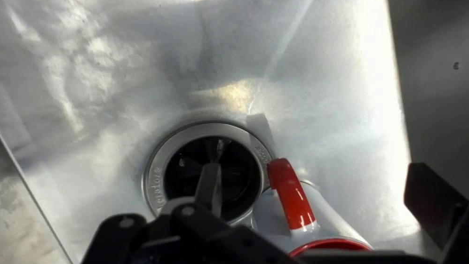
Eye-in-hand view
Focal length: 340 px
distant one of the round drain at x=208, y=142, the handle at x=286, y=185 = round drain
distance the round drain at x=208, y=142 to the handle at x=286, y=185 (cm) = 9
